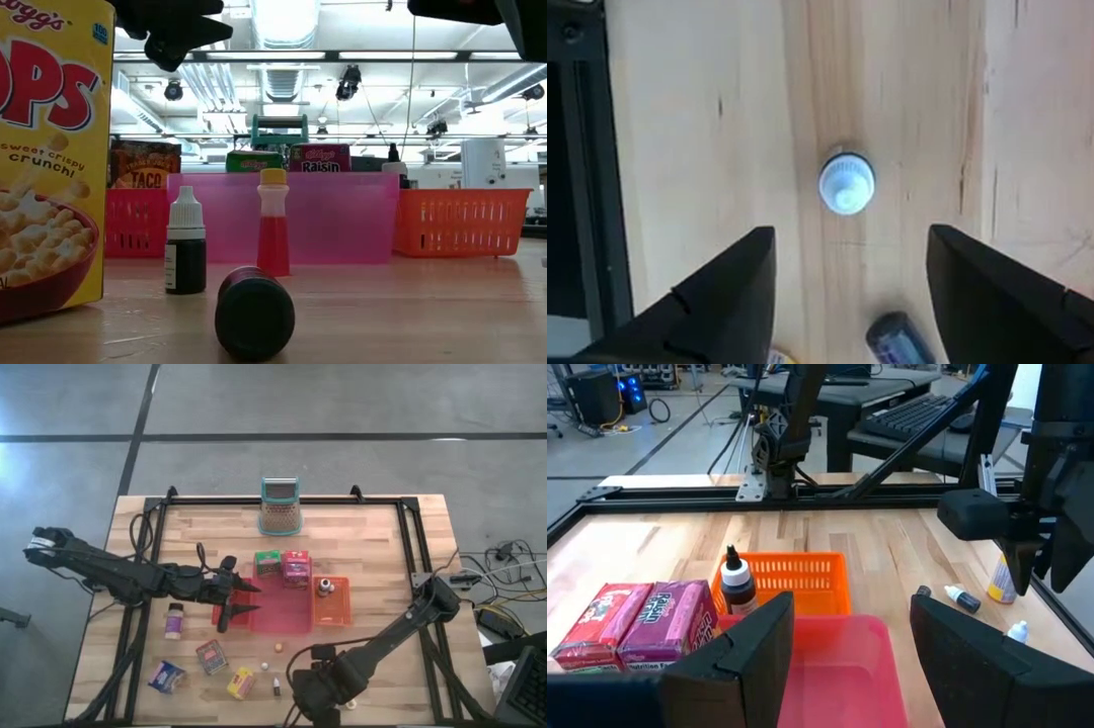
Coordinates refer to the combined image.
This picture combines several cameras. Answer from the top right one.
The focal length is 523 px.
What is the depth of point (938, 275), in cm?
10.0
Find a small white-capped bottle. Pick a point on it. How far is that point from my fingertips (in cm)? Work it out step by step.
Where the fingertips would meet: at (865, 252), depth ≈ 10.9 cm
Small white-capped bottle: at (844, 184), depth ≈ 16.0 cm
Forward = object depth - fingertip depth = 16.0 - 10.9 = 5.1 cm
Right of the fingertips ≈ -0.2 cm
Down from the fingertips ≈ -1.2 cm
Total distance = sqrt(forward^2 + right^2 + down^2) = sqrt(5.1^2 + (-0.2)^2 + (-1.2)^2) = 5.2 cm
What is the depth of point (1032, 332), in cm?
6.7
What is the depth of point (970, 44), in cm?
18.8
